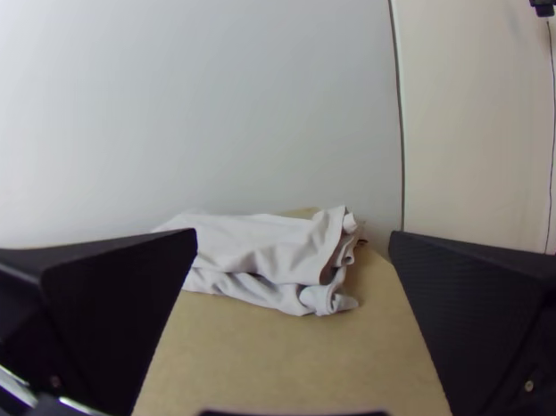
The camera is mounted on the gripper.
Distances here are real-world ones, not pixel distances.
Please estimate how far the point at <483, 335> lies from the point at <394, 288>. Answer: Straight line: 28.7 cm.
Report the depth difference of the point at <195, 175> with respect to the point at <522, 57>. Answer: -18.9 cm.
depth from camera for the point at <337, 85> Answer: It's roughly 59.3 cm from the lens.
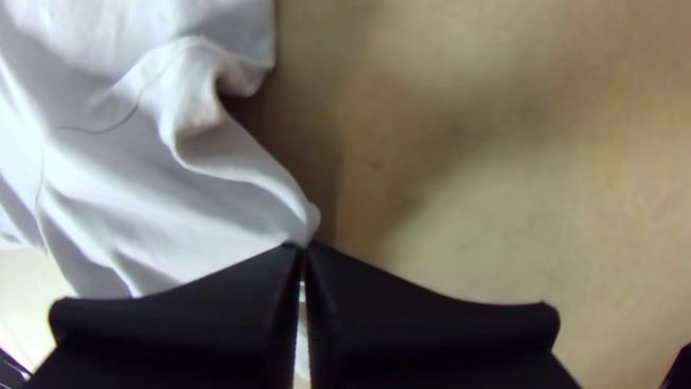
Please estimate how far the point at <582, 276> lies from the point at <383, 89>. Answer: Straight line: 11.8 cm.
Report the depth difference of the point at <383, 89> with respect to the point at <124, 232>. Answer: -2.5 cm.
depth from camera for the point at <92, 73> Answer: It's roughly 13.9 cm from the lens.
